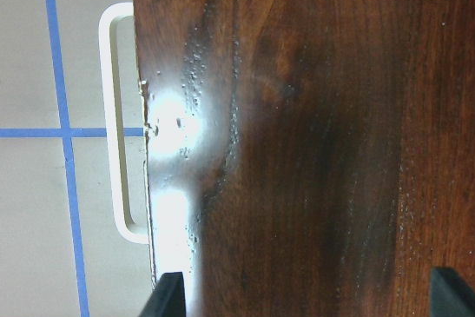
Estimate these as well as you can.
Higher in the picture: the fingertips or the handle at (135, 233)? The handle at (135, 233) is higher in the picture.
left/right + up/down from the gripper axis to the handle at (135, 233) Shift 113 mm to the left and 29 mm down.
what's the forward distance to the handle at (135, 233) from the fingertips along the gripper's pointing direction 128 mm along the approach axis.
